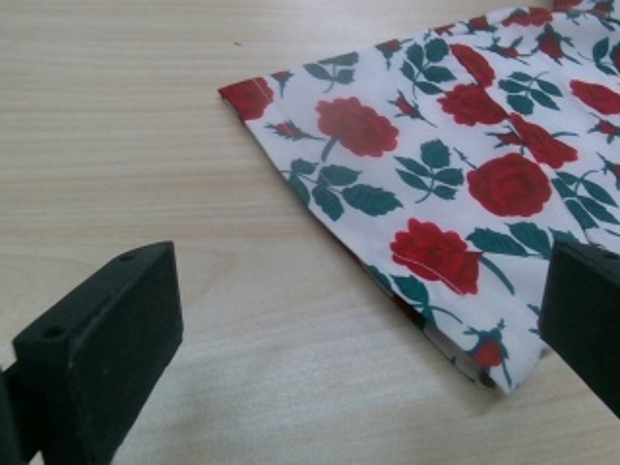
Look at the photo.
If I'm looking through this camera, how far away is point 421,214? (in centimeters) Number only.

16.3

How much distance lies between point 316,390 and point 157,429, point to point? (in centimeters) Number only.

4.5

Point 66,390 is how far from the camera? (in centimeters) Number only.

6.0

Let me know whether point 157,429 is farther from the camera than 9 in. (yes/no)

no

